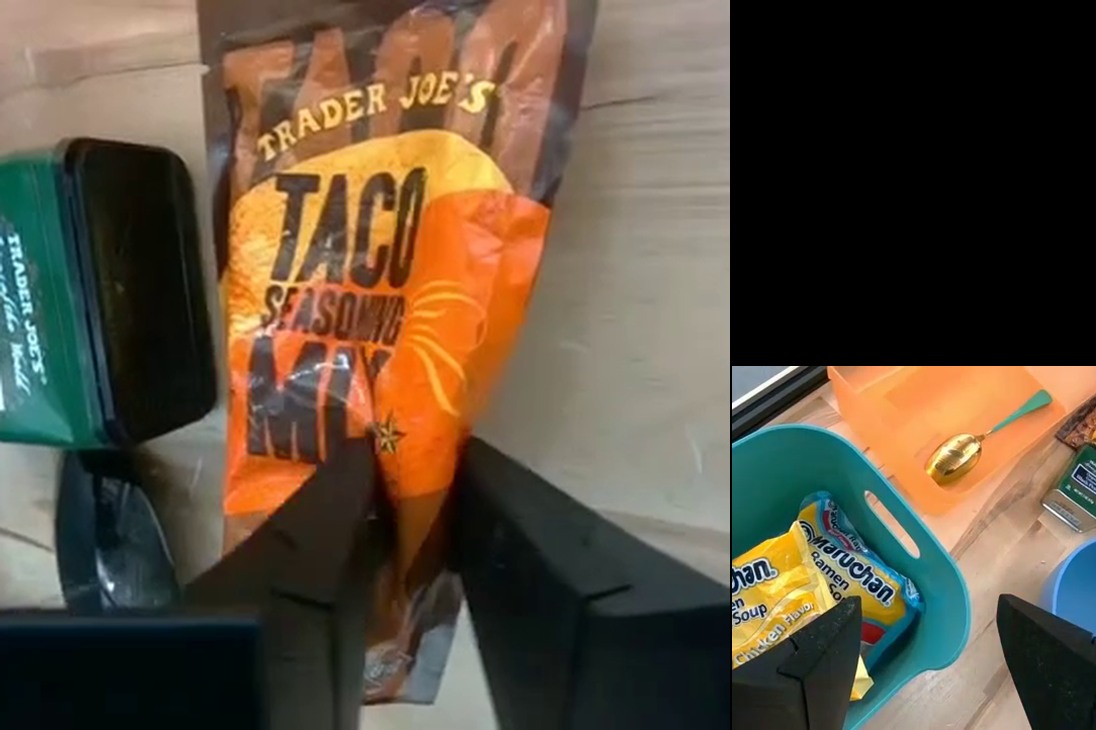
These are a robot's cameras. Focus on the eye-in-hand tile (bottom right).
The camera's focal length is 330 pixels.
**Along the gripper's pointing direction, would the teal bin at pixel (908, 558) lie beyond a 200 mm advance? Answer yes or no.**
No.

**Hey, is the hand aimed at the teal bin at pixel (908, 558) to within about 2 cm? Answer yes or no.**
No.

